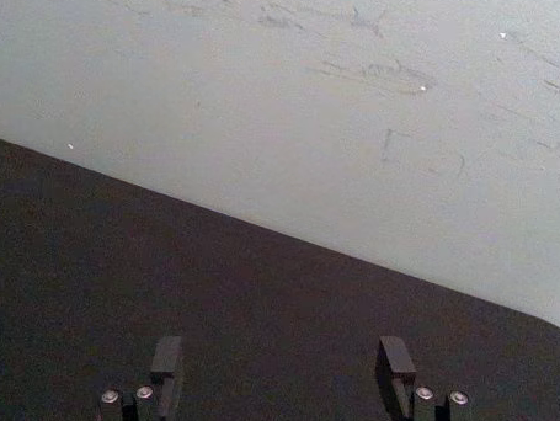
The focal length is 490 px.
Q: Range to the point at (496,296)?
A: Around 433 millimetres
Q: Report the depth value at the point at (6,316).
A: Around 266 millimetres
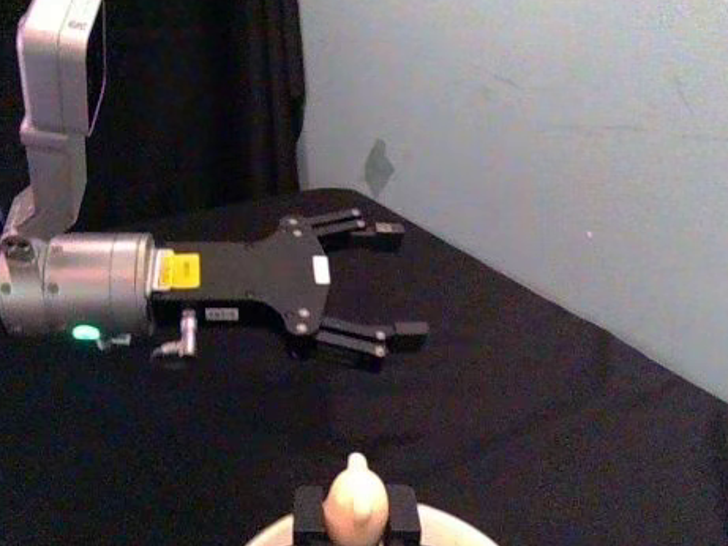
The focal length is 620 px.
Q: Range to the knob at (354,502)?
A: Around 142 millimetres
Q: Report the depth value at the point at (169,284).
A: Around 323 millimetres
